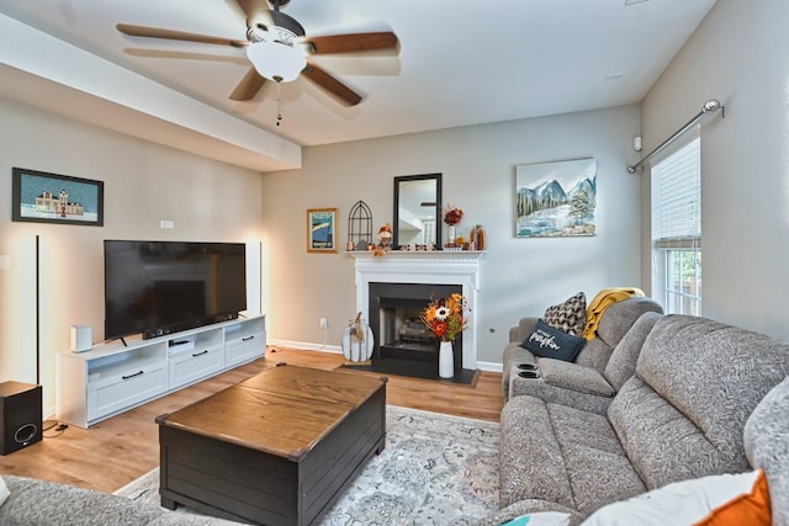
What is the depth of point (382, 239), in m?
4.176
